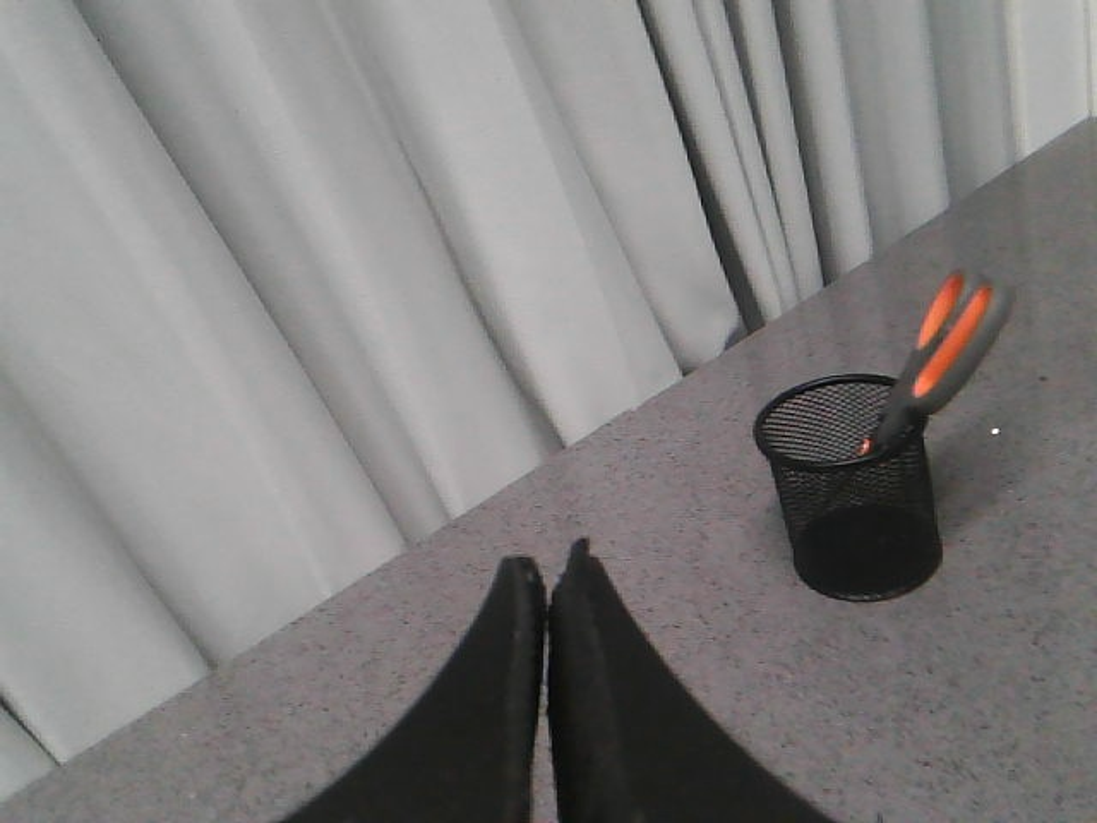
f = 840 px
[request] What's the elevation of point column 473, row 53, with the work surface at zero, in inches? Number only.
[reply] 12.1
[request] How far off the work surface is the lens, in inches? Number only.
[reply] 14.1
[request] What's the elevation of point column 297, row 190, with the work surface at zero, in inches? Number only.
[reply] 10.7
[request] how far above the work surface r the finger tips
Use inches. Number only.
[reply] 11.0
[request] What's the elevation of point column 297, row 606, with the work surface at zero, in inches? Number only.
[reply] 0.0
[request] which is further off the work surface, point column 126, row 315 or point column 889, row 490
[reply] point column 126, row 315
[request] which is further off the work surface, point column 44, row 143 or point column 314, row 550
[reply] point column 44, row 143
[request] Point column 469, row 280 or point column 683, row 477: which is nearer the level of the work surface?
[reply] point column 683, row 477
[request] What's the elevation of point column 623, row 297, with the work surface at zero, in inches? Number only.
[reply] 3.7
